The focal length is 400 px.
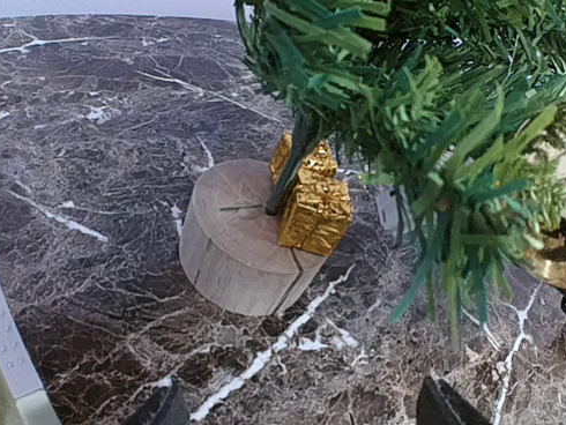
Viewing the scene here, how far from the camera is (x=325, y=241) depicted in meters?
0.226

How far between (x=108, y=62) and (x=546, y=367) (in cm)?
54.9

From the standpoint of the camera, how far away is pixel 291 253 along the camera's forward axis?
22.6 cm

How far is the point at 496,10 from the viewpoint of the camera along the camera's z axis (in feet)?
0.308

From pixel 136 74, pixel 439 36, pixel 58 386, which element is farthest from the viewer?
pixel 136 74

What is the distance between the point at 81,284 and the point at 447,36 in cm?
23.0

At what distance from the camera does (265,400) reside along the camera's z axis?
209 millimetres

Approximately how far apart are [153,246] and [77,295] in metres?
0.062

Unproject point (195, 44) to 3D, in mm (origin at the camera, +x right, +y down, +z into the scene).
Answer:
(-117, -222, 486)

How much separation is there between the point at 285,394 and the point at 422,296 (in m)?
0.154

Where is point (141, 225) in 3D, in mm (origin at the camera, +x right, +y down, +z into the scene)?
(-98, 10, 262)

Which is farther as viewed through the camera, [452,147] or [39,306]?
[39,306]

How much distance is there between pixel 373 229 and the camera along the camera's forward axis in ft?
1.150

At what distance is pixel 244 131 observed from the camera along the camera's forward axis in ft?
1.259

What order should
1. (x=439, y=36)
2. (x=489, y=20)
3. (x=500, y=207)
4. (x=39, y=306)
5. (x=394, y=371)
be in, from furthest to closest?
(x=394, y=371), (x=39, y=306), (x=439, y=36), (x=489, y=20), (x=500, y=207)

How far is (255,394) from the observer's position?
210 millimetres

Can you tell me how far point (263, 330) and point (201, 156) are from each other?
6.47 inches

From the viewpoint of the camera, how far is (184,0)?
1.800ft

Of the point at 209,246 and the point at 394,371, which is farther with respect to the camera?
the point at 394,371

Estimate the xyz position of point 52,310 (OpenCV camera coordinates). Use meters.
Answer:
(-0.132, 0.057, 0.196)

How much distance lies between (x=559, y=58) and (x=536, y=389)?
0.300m

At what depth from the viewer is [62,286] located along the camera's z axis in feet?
0.684

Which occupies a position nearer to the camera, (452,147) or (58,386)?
(452,147)
